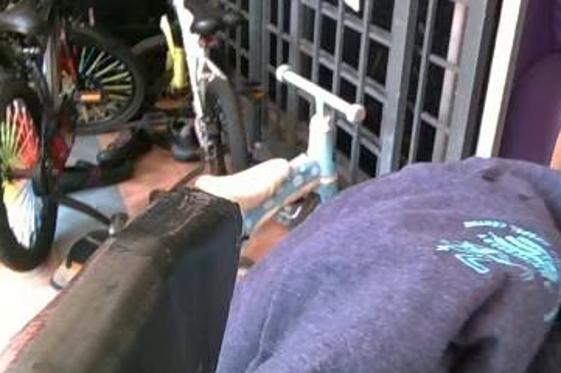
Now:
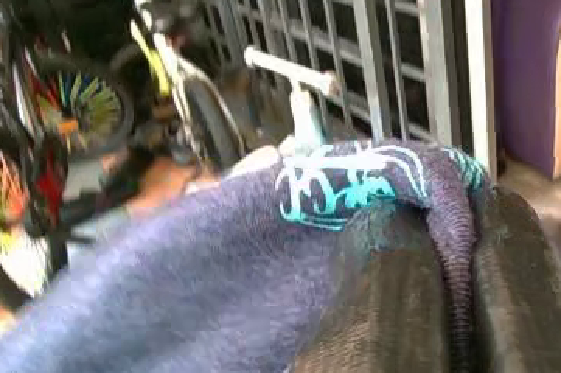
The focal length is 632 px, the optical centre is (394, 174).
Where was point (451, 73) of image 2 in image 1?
[467, 129]
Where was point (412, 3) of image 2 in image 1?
[443, 59]
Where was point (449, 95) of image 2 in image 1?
[462, 147]
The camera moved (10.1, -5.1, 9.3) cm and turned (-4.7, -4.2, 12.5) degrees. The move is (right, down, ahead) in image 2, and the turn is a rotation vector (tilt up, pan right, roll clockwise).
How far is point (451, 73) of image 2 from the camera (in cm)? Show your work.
Match in image 1: (467, 129)
Lens distortion: small
With the camera's turn undone = (467, 129) rotated by (4.7, 4.2, -12.5) degrees = (498, 56)
Parallax in x = 498 - 451 = 47 px
Pixels from centre = 498 - 394 = 104 px
Depth = (focal length × move right - pixels from centre × move ahead) / parallax = (632 × 10.1 - 104 × 9.3) / 47 = (6383.2 - 967.2) / 47 = 5416 / 47 = 115.2 cm
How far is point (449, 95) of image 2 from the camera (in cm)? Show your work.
Match in image 1: (462, 147)
Lens distortion: small
With the camera's turn undone = (462, 147) rotated by (4.7, 4.2, -12.5) degrees = (496, 75)
Parallax in x = 496 - 449 = 47 px
Pixels from centre = 496 - 394 = 102 px
Depth = (focal length × move right - pixels from centre × move ahead) / parallax = (632 × 10.1 - 102 × 9.3) / 47 = (6383.2 - 948.6) / 47 = 5434.6 / 47 = 115.6 cm
